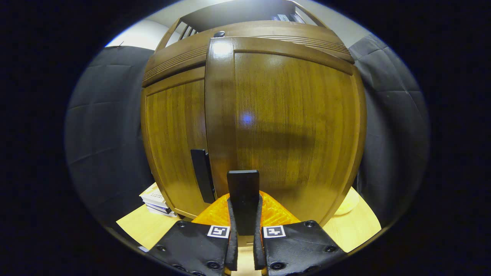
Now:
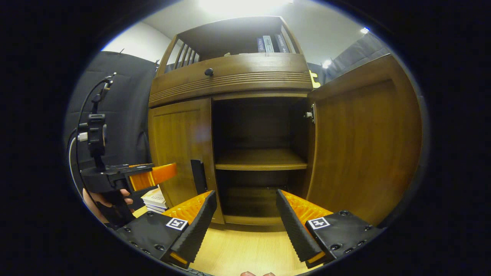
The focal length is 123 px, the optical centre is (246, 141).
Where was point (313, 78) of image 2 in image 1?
hidden
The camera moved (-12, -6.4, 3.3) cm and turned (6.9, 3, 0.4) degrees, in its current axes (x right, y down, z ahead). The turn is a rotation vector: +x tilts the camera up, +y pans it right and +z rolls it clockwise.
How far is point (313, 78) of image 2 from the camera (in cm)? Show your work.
Same point in image 1: hidden, so can't triangulate
Estimated depth ≈ 93.9 cm
